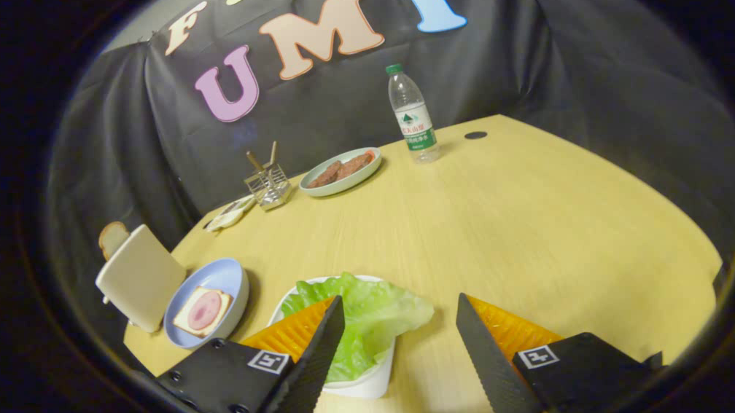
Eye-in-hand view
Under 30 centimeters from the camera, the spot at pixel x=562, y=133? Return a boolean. false
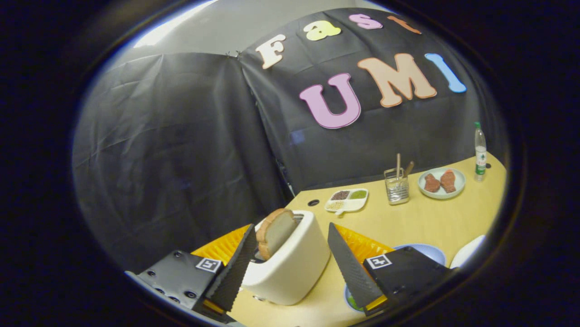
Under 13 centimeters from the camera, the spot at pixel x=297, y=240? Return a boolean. false
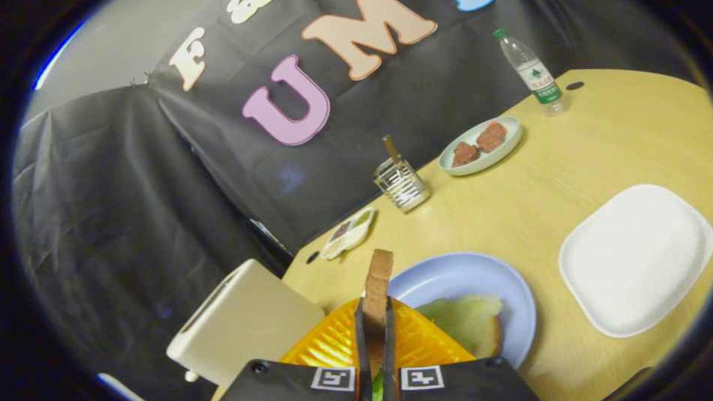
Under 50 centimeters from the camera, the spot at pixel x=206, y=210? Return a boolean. false
